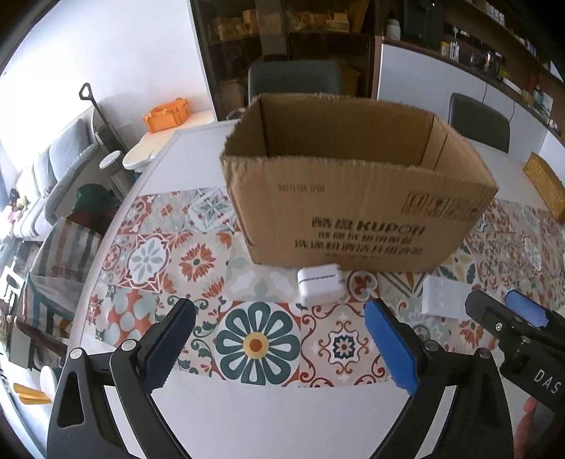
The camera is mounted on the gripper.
What's the camera depth reading for the open cardboard box at <353, 197>? Answer in inches. About 5.9 inches from the camera.
distance from camera to pixel <466, 252>? Answer in inches. It's 9.4 inches away.
which one closer to camera, pixel <344, 248> or pixel <267, 261>? Looks like pixel <344, 248>.
Which is further off, pixel <279, 315> or the white charger block at <320, 284>? Pixel <279, 315> is the more distant one.
How far back from the lens is the flat white box at <443, 294>? Answer in inches. Depth: 7.7 inches.
So how far away from us is pixel <402, 142> in this picture? Answer in inches. Roughly 9.2 inches from the viewpoint.
Pixel <296, 332> — depth? Answer in inches. That's 8.3 inches.
Range to pixel <105, 154>? Answer in inches. Estimated at 50.2 inches.
